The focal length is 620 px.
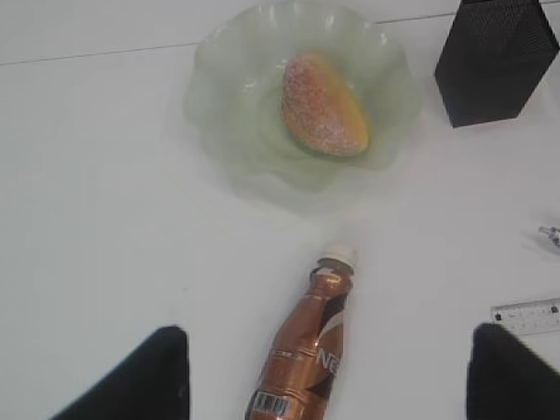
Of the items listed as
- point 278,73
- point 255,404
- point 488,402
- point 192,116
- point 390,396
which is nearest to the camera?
point 488,402

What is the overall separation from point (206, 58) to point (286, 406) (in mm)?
330

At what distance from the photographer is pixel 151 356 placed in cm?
10.5

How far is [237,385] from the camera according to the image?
20.49 inches

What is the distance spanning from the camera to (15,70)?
2.148 ft

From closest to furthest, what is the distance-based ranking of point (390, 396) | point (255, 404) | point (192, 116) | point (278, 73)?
point (255, 404) < point (390, 396) < point (192, 116) < point (278, 73)

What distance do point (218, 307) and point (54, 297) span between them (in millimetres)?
141

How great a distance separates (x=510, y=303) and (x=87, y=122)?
439mm

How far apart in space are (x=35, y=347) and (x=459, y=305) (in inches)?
14.36

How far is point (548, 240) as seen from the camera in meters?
0.576

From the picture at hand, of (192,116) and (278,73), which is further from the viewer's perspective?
(278,73)

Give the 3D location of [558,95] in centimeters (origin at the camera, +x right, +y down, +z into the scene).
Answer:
(29.6, -12.2, 64.7)

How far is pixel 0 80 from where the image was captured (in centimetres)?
64.9

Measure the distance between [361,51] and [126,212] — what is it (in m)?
0.281

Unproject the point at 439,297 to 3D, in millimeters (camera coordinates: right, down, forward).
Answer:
(144, 78, 552)

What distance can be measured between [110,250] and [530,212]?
0.396 m

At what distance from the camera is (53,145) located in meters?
0.617

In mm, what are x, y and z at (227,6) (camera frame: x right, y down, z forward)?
(-58, -225, 694)

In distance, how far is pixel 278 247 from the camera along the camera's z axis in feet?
1.877

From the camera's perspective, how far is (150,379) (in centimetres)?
9.8

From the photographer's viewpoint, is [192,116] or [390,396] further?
[192,116]

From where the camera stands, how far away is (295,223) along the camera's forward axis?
1.911 ft

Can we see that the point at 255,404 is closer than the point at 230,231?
Yes
